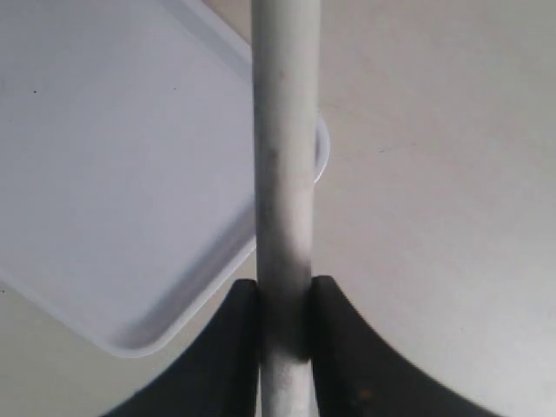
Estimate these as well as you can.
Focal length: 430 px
- how far past the spot at pixel (162, 49) is the spot at pixel (331, 250), depth-wise
(in centimetres)
- 3.6 centimeters
- how far past the spot at pixel (270, 17) is the spot at pixel (186, 250), depth-wise
(in centimetres)
- 17.9 centimeters
- Are the camera and the spot at pixel (178, 370) separated by more than 20 centimeters? Write 1 for yes and 0 for no.
- 0
- distance from camera to the spot at pixel (341, 356) in centimetres?
- 7.8 centimeters
- How much distance separates the camera from the spot at pixel (227, 49) in centimetres?
- 23.4 centimeters
